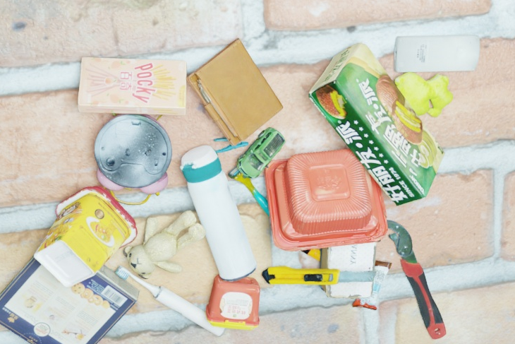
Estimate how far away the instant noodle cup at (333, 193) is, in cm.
101.7
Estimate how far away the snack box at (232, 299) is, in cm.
111.3
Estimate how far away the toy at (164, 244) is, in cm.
105.8
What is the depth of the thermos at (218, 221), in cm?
105.8
